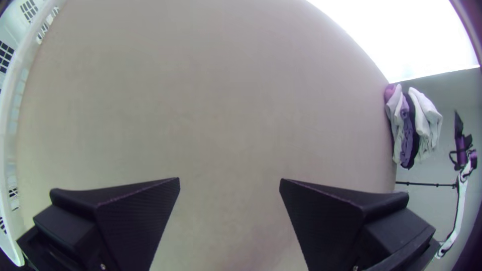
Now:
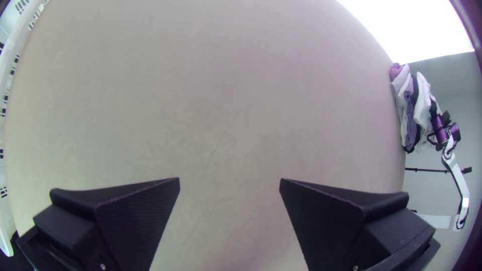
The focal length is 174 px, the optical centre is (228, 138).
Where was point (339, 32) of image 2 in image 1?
[337, 61]
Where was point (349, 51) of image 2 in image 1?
[345, 80]
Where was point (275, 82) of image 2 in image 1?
[276, 120]
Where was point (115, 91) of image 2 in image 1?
[136, 129]
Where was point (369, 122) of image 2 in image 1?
[359, 147]
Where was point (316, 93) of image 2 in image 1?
[311, 127]
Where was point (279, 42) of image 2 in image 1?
[281, 80]
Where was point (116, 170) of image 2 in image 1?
hidden
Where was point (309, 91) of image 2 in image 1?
[305, 126]
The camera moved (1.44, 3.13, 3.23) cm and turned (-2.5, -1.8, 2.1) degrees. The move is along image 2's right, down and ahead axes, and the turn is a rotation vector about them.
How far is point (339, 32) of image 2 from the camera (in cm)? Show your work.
Same point in image 1: (337, 61)
Lens distortion: too large to triangulate
Depth: about 27.5 cm
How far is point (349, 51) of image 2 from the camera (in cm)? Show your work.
Same point in image 1: (345, 80)
Lens distortion: too large to triangulate
Depth: about 28.1 cm
